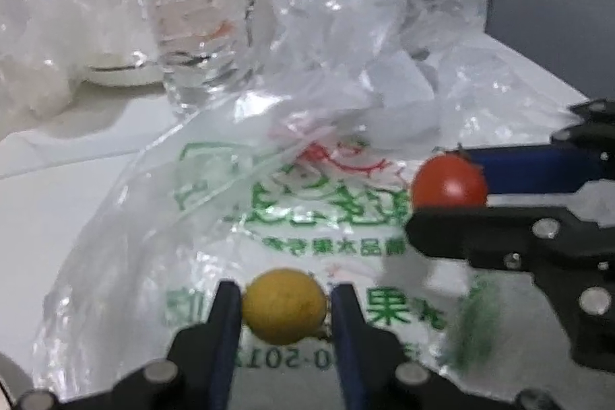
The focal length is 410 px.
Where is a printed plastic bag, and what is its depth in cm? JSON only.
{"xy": [260, 196], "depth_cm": 22.8}
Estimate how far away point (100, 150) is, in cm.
28.8
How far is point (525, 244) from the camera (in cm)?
9.5
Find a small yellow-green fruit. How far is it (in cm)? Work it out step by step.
Pixel: (285, 314)
Endpoints: (285, 268), (285, 346)
Size in pixels = 346 − 268 = 78 px
Physical size ≈ 2.3 cm
Distance from the camera = focal length × physical size ÷ size in pixels = 410 × 2.3 ÷ 78 = 12.1 cm
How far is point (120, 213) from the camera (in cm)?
18.2
